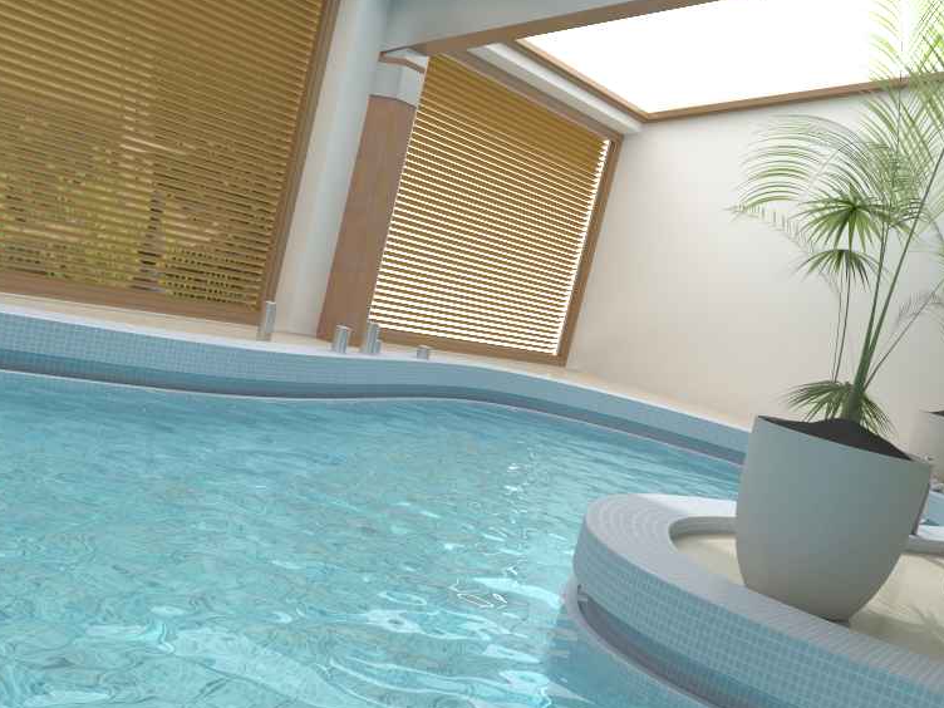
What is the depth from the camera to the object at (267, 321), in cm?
848.0
